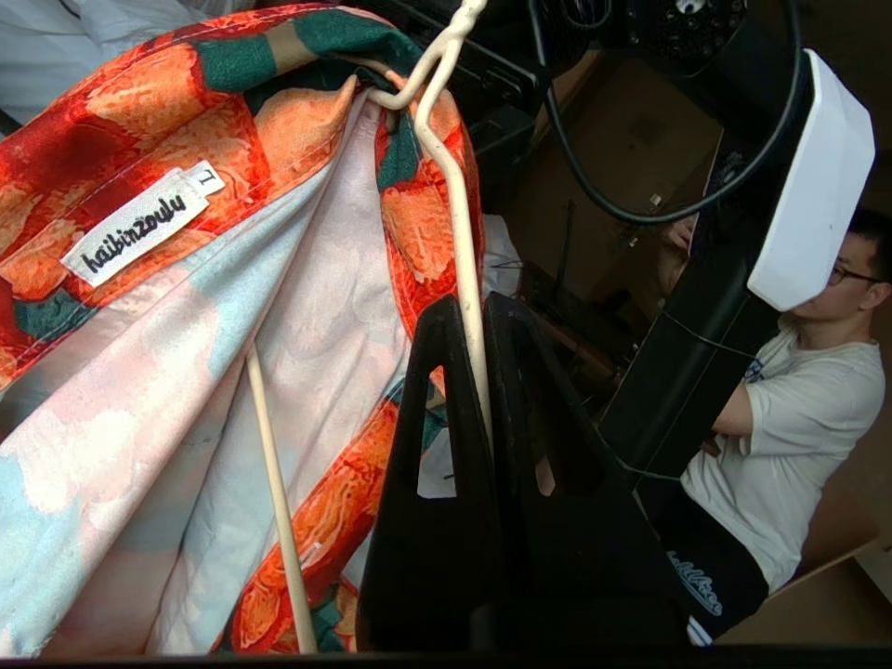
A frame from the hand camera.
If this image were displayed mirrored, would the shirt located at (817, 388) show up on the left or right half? left
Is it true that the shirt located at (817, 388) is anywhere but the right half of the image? no
